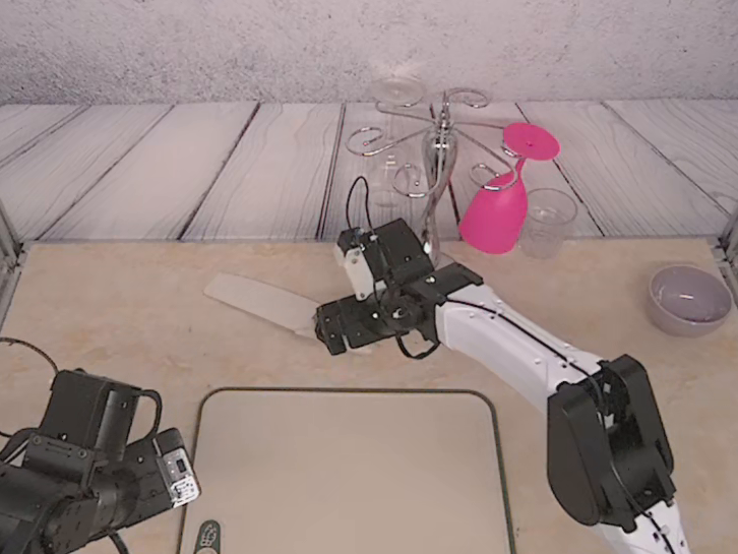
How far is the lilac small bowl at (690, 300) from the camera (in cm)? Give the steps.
True size ≈ 13.3 cm
Opposite edges: (646, 300), (735, 300)
Size in the image = 735 - 646 = 89 px
Focal length ≈ 770 px
Distance = focal length × true size / size in the image = 770 × 13.3 / 89 = 115.1 cm
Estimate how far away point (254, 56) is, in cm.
103.0
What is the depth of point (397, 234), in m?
0.86
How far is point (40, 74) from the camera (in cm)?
104.4
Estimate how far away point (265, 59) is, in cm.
103.6
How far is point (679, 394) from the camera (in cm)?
105.6
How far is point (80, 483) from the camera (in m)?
0.55
